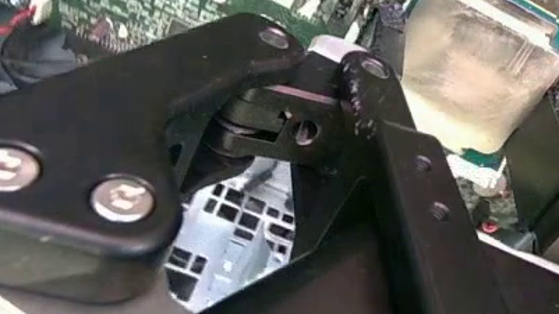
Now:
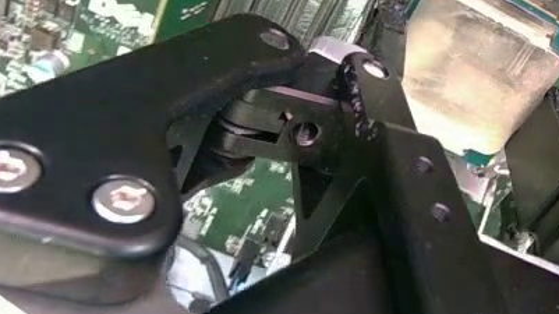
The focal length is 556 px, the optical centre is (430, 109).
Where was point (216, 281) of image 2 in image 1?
hidden
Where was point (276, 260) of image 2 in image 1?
hidden
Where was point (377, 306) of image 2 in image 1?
on the gripper
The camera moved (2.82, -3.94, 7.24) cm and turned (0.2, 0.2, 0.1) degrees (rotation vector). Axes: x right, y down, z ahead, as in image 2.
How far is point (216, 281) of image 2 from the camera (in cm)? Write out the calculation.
Same point in image 1: hidden, so can't triangulate
Depth by eye ≈ 21.3 cm
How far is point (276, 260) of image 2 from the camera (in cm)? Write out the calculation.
Same point in image 1: hidden, so can't triangulate
Depth by eye ≈ 23.6 cm
